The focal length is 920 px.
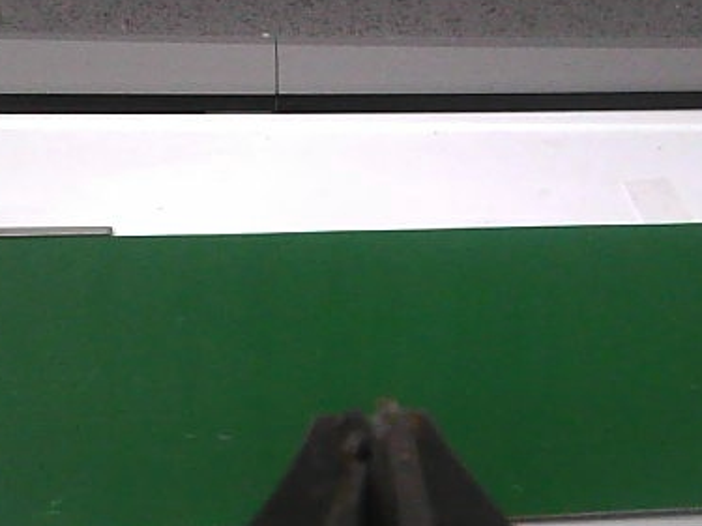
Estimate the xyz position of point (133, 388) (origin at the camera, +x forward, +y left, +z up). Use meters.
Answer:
(0.347, 0.082, -0.047)

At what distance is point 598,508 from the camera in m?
0.31

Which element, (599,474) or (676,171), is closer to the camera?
(599,474)

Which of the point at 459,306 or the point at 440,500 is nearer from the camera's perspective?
the point at 440,500

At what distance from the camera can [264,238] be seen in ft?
1.34

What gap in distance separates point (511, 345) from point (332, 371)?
0.07m

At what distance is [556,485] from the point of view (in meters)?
0.32

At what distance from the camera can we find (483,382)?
0.35 meters

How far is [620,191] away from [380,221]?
14.9 cm

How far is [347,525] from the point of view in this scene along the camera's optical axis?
3.51 inches

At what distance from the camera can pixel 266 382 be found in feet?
1.15

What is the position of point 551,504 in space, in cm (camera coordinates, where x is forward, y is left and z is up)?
(31.4, -6.9, -8.3)

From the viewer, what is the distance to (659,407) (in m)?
0.35

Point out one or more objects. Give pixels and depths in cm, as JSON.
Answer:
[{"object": "green belt", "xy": [382, 362], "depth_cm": 35.9}]

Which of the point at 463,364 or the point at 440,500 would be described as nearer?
the point at 440,500

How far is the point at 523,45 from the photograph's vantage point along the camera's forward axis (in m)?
0.58

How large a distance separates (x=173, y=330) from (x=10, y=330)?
0.06m

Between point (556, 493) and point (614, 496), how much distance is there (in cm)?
2.0
